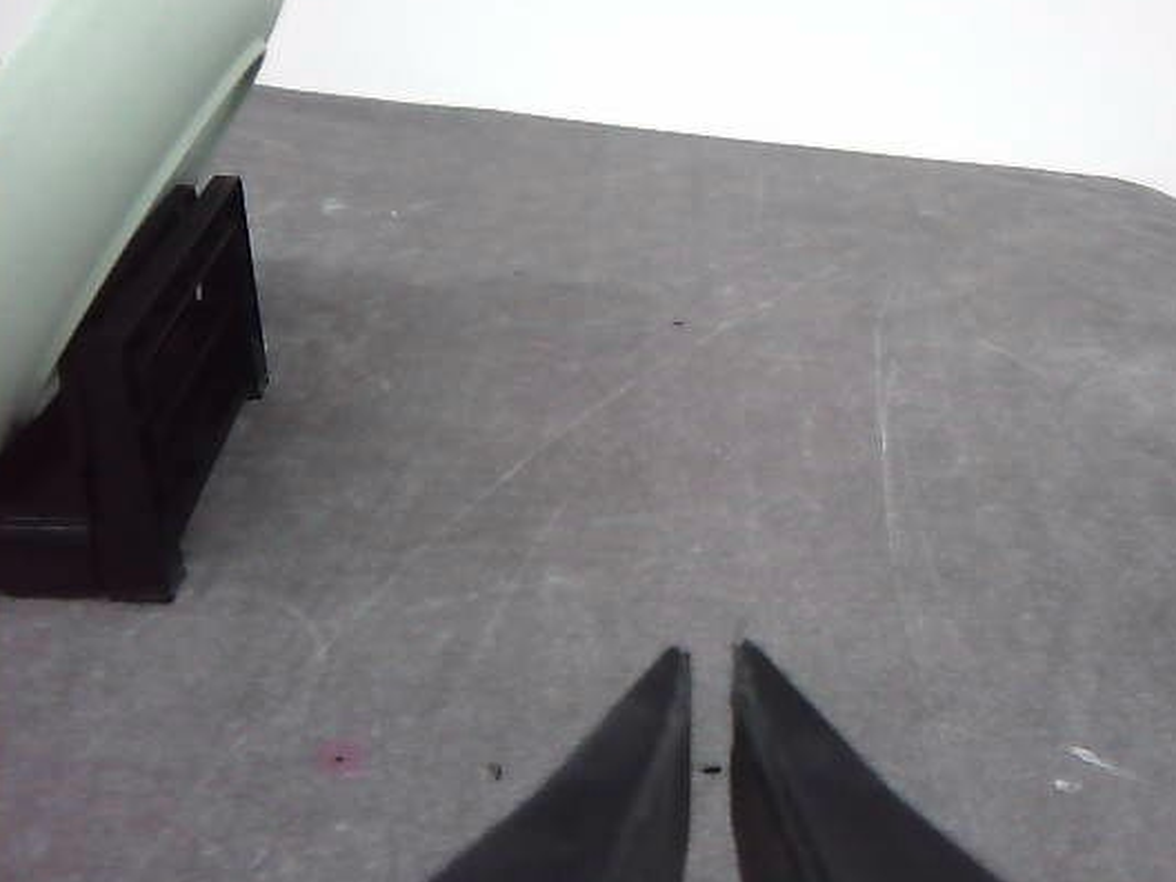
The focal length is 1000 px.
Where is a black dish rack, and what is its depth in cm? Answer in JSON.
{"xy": [136, 409], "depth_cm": 24.7}
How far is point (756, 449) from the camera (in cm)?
37.4
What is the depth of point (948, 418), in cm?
41.2
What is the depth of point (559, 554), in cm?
31.1
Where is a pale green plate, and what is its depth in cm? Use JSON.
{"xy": [103, 156], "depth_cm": 20.0}
